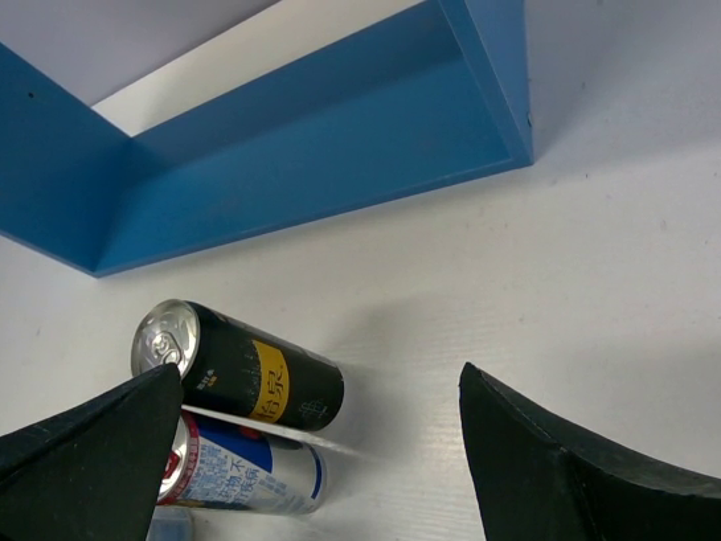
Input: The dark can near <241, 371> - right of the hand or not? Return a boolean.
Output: False
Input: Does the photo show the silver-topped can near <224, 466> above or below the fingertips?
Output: Below
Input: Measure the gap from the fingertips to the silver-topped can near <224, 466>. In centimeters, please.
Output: 16.0
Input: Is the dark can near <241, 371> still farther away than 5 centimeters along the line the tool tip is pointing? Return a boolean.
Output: True
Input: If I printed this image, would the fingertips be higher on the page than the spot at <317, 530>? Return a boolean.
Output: True
